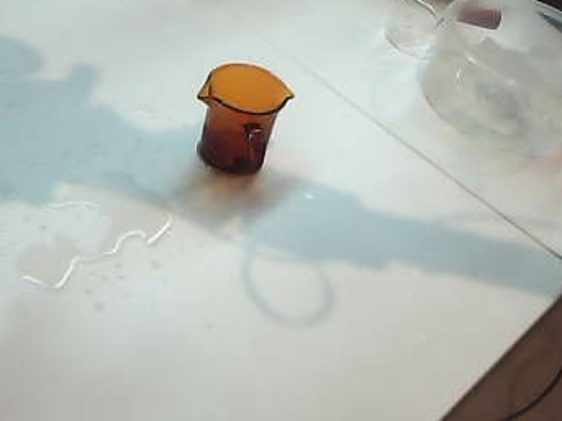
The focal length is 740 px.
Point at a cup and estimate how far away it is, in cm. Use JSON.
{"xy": [243, 97], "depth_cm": 53.1}
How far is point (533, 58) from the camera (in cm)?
71.1
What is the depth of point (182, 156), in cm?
54.9
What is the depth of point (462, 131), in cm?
65.7
